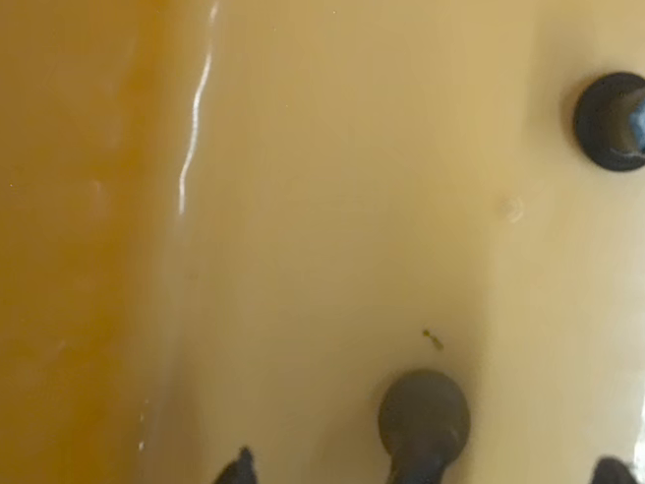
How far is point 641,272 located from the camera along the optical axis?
127 mm

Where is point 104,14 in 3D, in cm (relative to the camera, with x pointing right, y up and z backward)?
(-3.5, 3.5, -11.1)

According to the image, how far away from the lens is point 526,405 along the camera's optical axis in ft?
0.44

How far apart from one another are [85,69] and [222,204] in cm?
3.8

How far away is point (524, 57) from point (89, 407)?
0.335ft

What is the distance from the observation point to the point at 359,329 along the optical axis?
0.14 metres

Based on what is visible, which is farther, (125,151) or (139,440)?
(139,440)

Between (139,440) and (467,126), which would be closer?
(467,126)

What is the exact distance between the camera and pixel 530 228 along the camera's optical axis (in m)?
0.13

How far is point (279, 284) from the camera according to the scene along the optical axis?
14.0 centimetres

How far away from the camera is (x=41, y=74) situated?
0.334ft

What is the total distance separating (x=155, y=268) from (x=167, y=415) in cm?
2.9

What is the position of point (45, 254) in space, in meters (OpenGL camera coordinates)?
(-0.042, -0.001, -0.113)

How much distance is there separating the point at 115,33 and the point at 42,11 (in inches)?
0.70

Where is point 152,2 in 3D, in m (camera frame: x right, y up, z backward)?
(-0.030, 0.042, -0.123)

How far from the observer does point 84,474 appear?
0.456 ft

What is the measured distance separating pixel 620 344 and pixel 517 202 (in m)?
0.03

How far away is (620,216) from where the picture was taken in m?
0.13

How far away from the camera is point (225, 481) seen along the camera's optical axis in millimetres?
97
